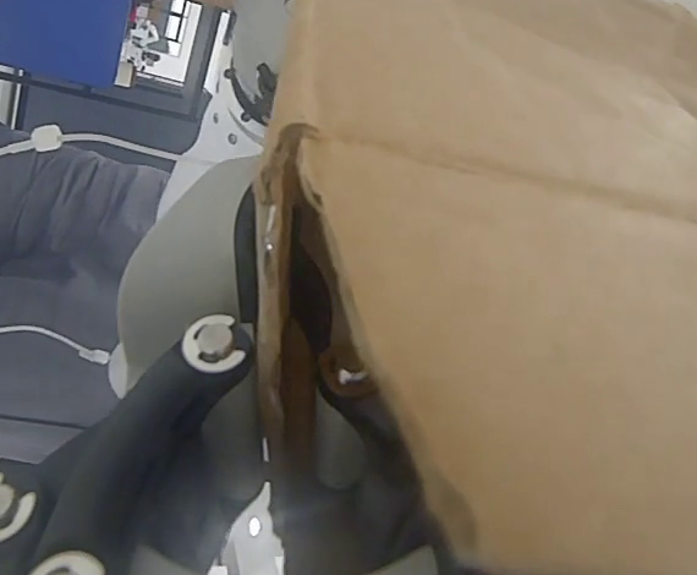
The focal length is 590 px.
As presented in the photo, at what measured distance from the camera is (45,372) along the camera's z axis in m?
0.69

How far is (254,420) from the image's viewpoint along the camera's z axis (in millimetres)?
95

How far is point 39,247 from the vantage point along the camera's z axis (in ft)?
2.48

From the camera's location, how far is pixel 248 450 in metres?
0.10

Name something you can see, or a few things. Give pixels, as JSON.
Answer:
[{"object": "carton", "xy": [631, 304]}]

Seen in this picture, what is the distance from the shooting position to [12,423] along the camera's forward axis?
26.97 inches

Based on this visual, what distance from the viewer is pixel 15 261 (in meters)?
0.75

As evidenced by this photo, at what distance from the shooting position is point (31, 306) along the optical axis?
696 mm

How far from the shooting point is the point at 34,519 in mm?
71
